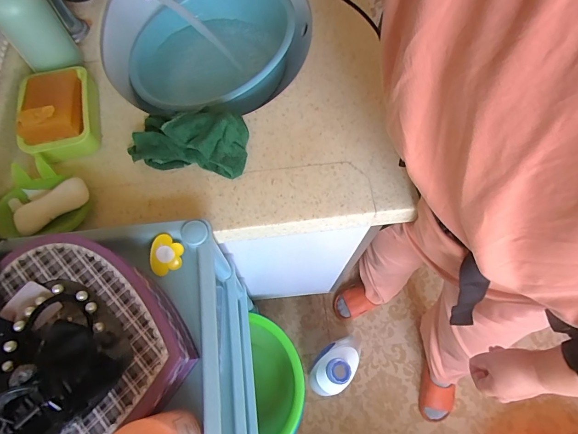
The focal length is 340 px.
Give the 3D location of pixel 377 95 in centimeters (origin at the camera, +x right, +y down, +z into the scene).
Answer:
(13.1, -18.1, 50.3)

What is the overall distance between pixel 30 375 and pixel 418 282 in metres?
1.163

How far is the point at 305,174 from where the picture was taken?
1.481ft

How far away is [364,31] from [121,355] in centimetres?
56.6

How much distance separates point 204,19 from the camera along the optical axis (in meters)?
0.705

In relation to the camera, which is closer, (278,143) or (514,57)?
(514,57)

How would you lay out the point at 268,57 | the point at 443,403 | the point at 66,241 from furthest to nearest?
the point at 443,403
the point at 268,57
the point at 66,241

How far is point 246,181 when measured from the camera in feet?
1.471

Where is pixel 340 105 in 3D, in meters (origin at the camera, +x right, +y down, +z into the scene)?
(0.075, -0.162, 0.495)

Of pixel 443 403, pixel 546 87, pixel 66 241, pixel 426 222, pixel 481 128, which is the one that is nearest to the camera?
pixel 546 87

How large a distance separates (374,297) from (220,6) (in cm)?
91.7

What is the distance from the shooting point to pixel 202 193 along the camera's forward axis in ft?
1.451

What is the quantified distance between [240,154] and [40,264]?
0.249 m

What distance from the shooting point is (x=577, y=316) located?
0.323m

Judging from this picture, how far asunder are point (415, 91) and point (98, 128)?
418mm

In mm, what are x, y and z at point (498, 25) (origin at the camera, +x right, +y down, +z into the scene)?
(123, -113, 199)

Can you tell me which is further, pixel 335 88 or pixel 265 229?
pixel 335 88

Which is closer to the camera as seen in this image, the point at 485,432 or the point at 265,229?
the point at 265,229

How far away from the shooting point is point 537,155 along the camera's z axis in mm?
220

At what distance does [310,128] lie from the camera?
0.476 m

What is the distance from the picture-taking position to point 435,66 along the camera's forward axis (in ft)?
0.828

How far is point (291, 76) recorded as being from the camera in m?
0.640

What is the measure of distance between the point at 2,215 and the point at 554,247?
0.571m
